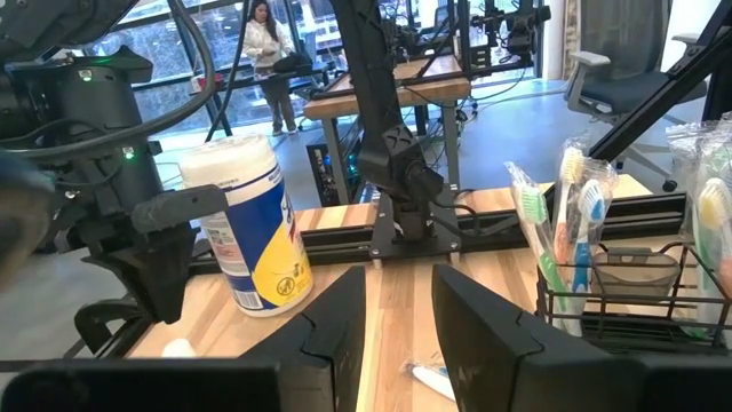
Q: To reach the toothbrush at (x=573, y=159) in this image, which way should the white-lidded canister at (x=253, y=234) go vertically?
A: Up.
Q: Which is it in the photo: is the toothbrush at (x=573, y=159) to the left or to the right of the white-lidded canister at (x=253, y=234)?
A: Right.
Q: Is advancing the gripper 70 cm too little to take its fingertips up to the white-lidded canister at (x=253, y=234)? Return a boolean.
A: False
